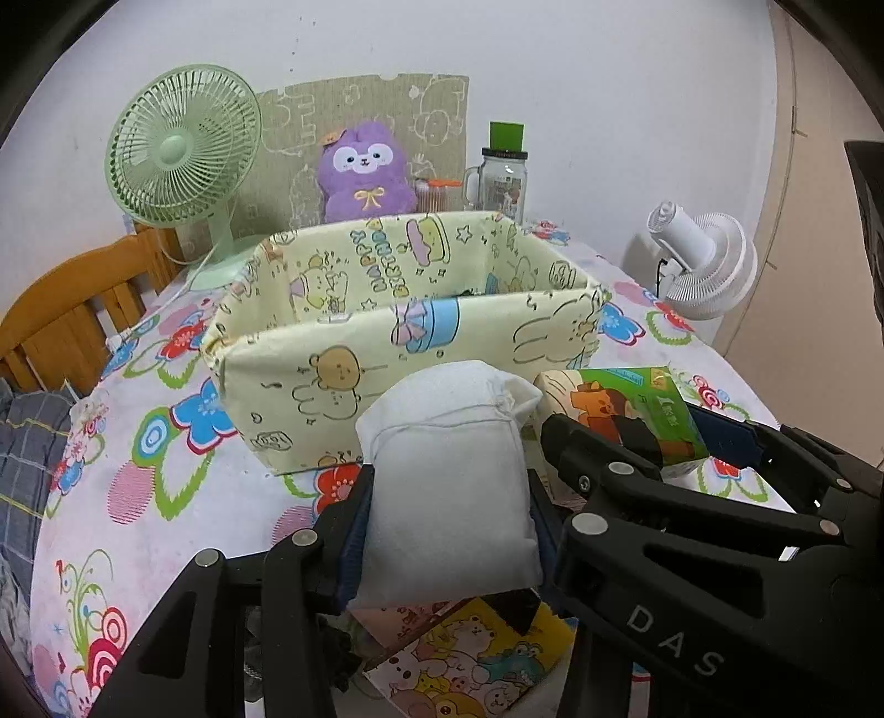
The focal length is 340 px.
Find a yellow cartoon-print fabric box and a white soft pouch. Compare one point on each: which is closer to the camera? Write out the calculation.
Yellow cartoon-print fabric box: pixel (293, 367), depth ≈ 12.7 cm
White soft pouch: pixel (449, 519), depth ≈ 9.1 cm
Compare the depths: 9.1 < 12.7
Closer to the camera: white soft pouch
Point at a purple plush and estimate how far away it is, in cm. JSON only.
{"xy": [360, 168], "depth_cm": 40.7}
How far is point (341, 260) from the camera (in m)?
0.24
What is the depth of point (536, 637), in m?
0.10
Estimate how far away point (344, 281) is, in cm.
25.5
